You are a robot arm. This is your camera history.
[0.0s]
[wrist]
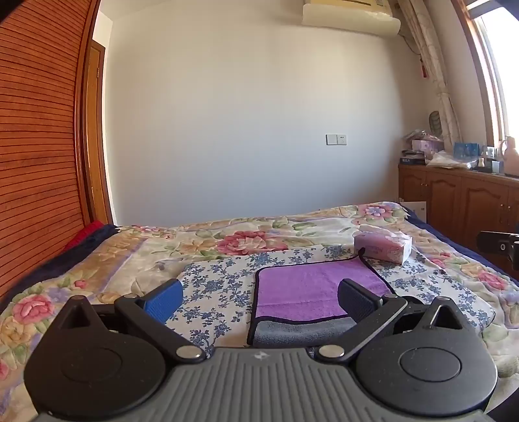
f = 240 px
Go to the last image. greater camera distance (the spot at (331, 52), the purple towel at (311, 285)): the spot at (331, 52)
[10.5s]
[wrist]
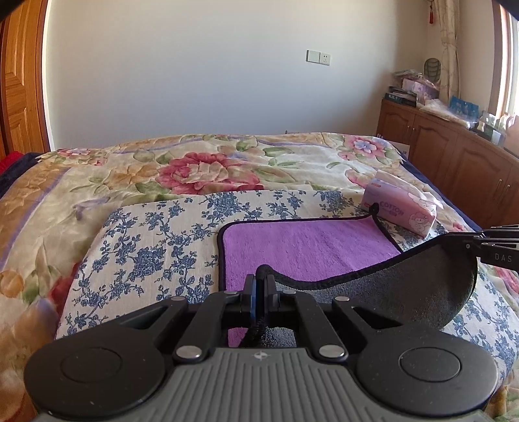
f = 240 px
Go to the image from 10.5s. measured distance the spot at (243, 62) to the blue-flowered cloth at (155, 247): 138.7 cm
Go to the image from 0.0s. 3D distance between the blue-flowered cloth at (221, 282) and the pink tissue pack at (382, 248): 42.5 cm
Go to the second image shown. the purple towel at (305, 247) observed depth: 34.3 cm
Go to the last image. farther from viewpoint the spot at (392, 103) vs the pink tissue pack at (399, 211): the spot at (392, 103)
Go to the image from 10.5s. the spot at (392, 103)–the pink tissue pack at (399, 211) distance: 149.7 cm
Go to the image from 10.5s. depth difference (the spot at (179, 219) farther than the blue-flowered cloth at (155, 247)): 6.2 cm
